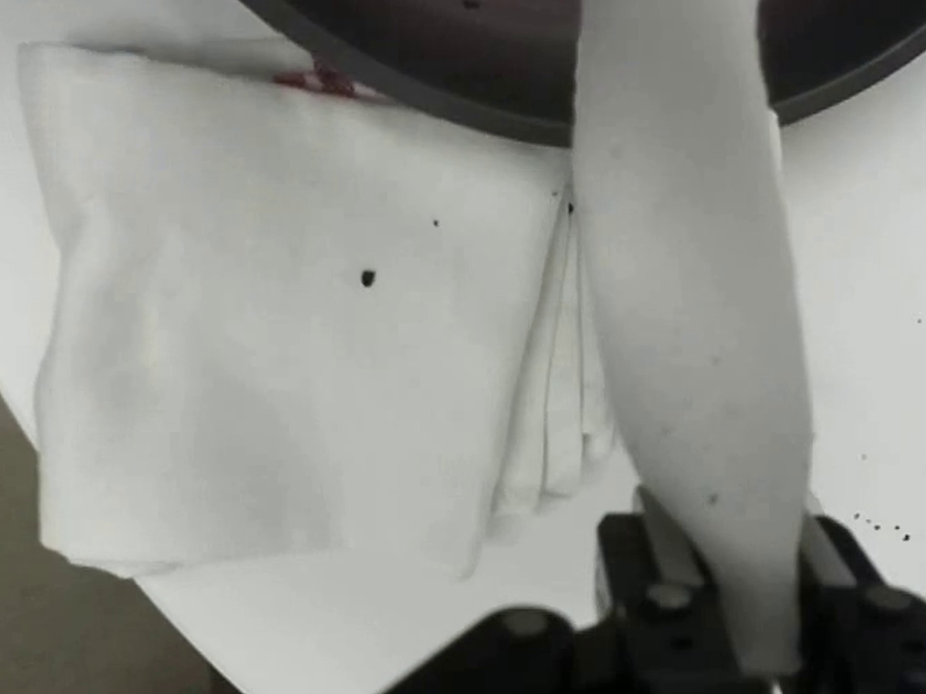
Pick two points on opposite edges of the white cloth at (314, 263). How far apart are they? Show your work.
True size: about 13.5 cm
Edges: (312, 93), (320, 550)
Size in the image = sqrt((320 - 312)^2 + (550 - 93)^2) = 457 px
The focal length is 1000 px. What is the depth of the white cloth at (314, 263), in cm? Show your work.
Depth = focal length * true size / size in the image = 1000 * 13.5 / 457 = 29.5 cm
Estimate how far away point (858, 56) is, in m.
0.29
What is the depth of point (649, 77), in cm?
14.3
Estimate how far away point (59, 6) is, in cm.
29.1
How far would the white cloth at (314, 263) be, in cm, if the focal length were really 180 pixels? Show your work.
Depth = focal length * true size / size in the image = 180 * 13.5 / 457 = 5.3 cm
